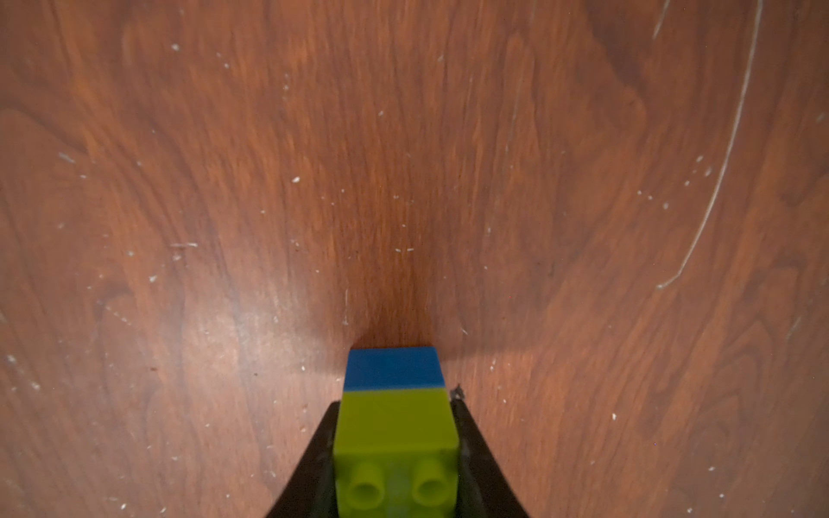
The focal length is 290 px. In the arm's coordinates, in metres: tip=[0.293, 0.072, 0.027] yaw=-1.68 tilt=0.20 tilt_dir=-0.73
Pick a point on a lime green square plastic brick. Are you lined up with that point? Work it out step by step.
Lime green square plastic brick: at (395, 437)
Where the gripper would land: (407, 422)
Gap right in the picture ≈ -0.005 m
Gap up in the picture ≈ 0.017 m, ignoring height (the point only appears below the landing spot because of the viewpoint)
Picture right, in the arm's axes = (cos(yaw), sin(yaw)) = (cos(-1.68), sin(-1.68)) = (-0.109, -0.994)
Picture up, in the arm's axes = (-sin(yaw), cos(yaw)) = (0.994, -0.109)
Move = gap right * picture right + gap up * picture up = -0.005 * (-0.109, -0.994) + 0.017 * (0.994, -0.109) = (0.017, 0.003) m
New position = tip + move = (0.293, 0.072) + (0.017, 0.003) = (0.310, 0.075) m
Length of the move = sqrt(0.017^2 + 0.003^2) = 0.017 m
Lined up (within 0.02 m)? 0.017 < 0.02, so yes
